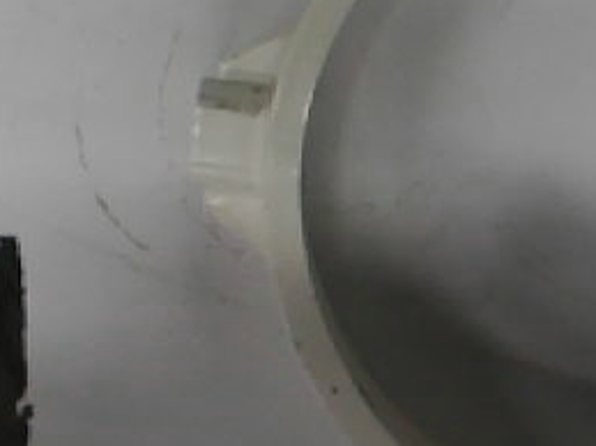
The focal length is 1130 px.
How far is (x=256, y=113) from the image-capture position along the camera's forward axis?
18.6 centimetres

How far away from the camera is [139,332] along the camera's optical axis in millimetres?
193

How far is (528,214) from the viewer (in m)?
0.188

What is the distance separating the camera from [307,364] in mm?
178

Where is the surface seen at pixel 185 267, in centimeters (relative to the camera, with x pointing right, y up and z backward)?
(-1.9, -0.7, -19.1)

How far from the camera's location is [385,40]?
7.30 inches

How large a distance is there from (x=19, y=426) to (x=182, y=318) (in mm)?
72

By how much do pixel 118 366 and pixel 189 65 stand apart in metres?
0.052

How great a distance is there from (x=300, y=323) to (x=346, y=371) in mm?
10

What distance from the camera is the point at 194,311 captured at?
0.630ft

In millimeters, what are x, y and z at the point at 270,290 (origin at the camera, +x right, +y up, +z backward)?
(-5, -11, -191)

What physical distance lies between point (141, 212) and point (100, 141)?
0.045ft

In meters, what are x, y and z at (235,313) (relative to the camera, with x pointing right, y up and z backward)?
(-0.010, -0.015, -0.192)

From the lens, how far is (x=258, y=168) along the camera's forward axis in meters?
0.188

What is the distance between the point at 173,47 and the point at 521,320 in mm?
74

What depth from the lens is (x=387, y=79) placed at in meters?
0.186

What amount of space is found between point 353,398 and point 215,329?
2.9cm

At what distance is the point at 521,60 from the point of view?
0.608 ft
